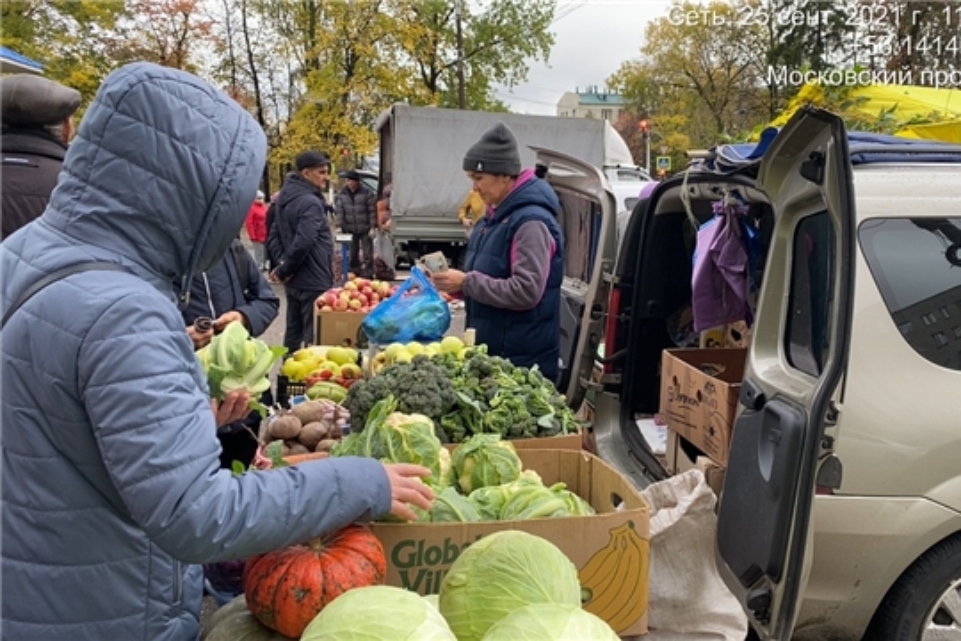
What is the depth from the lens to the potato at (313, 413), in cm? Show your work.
Edge pixels: (291, 413), (335, 405)
True size parallel to the image plane ≈ 18.9 cm
Size in pixels = √((335 − 291)² + (413 − 405)²) = 45 px
Focal length ≈ 780 px
Depth = focal length × true size ÷ size in pixels = 780 × 18.9 ÷ 45 = 327.6 cm
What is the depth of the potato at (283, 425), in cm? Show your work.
Edge pixels: (268, 426), (302, 426)
True size parallel to the image plane ≈ 13.7 cm
Size in pixels = 302 − 268 = 34 px
Depth = focal length × true size ÷ size in pixels = 780 × 13.7 ÷ 34 = 314.3 cm
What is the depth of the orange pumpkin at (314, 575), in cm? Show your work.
Edge pixels: (247, 607), (386, 561)
True size parallel to the image plane ≈ 33.2 cm
Size in pixels = √((386 − 247)² + (607 − 561)²) = 146 px
Depth = focal length × true size ÷ size in pixels = 780 × 33.2 ÷ 146 = 177.4 cm
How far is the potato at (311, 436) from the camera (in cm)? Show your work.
Edge pixels: (325, 421), (302, 444)
True size parallel to the image plane ≈ 13.1 cm
Size in pixels = √((325 − 302)² + (444 − 421)²) = 33 px
Depth = focal length × true size ÷ size in pixels = 780 × 13.1 ÷ 33 = 309.6 cm
